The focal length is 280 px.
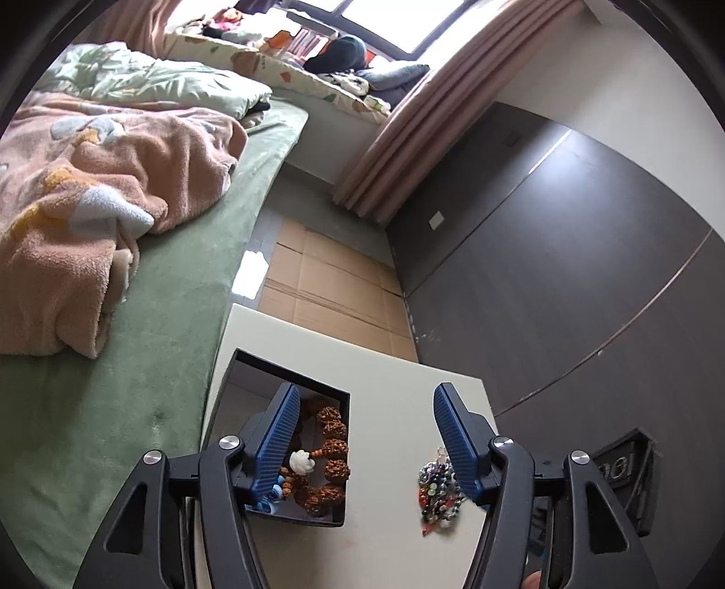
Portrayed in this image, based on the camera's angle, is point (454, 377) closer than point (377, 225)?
Yes

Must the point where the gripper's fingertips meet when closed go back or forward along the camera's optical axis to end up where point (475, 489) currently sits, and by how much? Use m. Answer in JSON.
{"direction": "back", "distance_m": 0.066}

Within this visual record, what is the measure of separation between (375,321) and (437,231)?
581 millimetres

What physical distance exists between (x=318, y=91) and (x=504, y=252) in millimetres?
1263

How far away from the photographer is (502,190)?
40.23 inches

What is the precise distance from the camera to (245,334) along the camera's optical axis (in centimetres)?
27.2

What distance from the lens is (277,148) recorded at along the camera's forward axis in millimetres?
642

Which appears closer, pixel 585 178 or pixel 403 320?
pixel 585 178

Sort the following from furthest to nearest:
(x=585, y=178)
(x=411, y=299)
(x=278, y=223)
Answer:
(x=411, y=299)
(x=278, y=223)
(x=585, y=178)

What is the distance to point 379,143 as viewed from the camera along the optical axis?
1.284 metres

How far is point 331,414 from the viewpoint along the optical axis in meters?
0.211

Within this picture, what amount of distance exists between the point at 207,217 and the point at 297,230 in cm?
95.2

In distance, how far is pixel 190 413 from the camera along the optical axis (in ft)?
0.629

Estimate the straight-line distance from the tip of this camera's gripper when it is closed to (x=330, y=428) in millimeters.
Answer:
86

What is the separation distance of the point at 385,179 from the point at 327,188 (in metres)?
0.382

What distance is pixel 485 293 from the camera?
0.970 metres

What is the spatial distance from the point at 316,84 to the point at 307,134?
31.5 cm

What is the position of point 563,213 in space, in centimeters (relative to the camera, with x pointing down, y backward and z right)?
(-35.2, -73.8, 68.9)

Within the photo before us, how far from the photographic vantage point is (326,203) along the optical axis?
5.232ft

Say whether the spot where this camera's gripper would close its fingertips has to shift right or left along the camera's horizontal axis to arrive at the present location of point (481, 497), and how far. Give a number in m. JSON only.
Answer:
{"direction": "right", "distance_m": 0.033}

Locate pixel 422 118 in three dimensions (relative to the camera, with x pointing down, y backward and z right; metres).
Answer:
(-1.044, -1.189, 0.306)

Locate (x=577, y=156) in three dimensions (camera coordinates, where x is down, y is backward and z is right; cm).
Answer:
(-60.7, -69.9, 81.2)

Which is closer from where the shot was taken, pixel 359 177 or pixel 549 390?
pixel 549 390

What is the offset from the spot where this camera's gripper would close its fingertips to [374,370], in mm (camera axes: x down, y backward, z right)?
(36, -220, 12)

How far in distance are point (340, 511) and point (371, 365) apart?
20.8 centimetres

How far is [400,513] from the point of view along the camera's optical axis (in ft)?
0.780

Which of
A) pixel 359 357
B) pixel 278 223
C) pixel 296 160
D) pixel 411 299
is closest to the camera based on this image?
pixel 359 357
